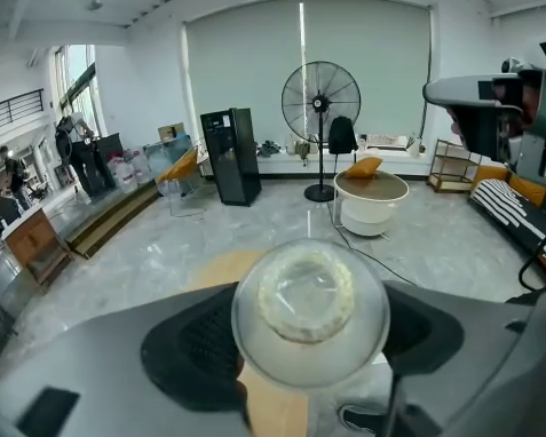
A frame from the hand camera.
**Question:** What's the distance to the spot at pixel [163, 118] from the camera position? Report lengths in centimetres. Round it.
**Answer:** 247 cm

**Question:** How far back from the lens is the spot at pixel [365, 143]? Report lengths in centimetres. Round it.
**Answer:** 208 cm

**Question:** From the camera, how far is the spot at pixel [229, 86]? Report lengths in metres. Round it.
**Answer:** 2.14 m

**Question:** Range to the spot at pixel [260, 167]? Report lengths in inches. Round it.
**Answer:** 103 in

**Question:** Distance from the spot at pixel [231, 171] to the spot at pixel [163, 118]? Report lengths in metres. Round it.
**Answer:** 1.93 m

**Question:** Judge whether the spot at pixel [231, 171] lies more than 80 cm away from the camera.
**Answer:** Yes

